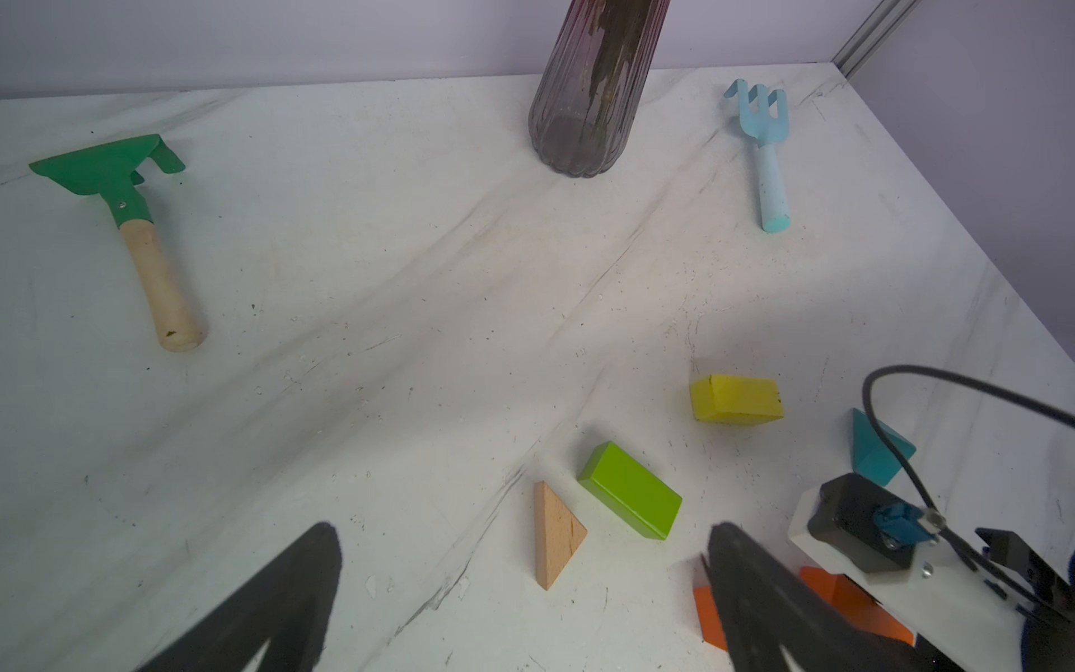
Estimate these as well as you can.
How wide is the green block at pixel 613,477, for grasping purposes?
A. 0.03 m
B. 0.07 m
A
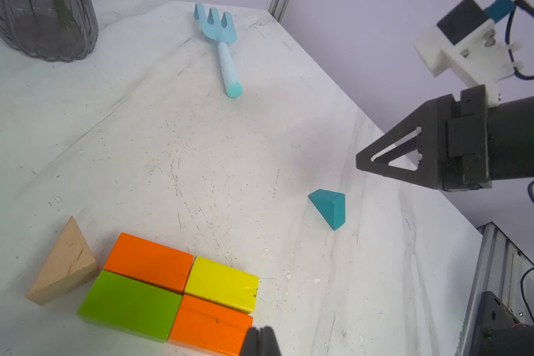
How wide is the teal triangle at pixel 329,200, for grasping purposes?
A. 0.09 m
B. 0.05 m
B
